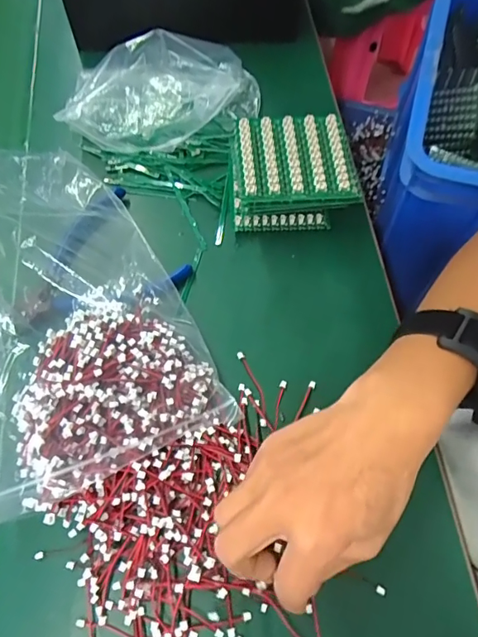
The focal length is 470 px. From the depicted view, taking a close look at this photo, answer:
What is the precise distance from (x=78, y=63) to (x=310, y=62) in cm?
24.8

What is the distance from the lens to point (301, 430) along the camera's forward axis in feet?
0.885

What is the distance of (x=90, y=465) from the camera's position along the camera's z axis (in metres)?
0.270

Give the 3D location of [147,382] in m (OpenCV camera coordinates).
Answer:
(-0.059, 0.041, 0.304)

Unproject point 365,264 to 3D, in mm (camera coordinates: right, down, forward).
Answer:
(106, -45, 392)

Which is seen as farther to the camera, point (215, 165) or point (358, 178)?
point (358, 178)

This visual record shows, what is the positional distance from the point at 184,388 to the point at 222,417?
34mm

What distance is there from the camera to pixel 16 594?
288 mm

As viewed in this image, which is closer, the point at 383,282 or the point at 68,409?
the point at 68,409

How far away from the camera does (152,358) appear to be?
31.7 cm

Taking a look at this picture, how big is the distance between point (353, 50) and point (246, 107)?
0.864 meters

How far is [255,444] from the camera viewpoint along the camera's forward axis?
0.321m

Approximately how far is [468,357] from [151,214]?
27.6 centimetres

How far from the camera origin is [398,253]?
2.089 feet

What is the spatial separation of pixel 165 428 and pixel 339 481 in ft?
0.377

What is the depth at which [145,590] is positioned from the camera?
11.13 inches

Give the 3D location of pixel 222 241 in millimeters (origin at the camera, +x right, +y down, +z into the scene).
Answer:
(-13, -64, 393)

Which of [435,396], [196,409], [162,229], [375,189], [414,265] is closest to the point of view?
[435,396]

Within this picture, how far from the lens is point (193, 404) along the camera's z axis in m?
0.316

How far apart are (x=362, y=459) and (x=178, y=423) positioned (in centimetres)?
12.1

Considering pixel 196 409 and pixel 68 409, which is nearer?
pixel 68 409

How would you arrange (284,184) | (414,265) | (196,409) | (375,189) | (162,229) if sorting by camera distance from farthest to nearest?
(375,189)
(414,265)
(162,229)
(284,184)
(196,409)

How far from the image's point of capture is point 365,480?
0.240 meters
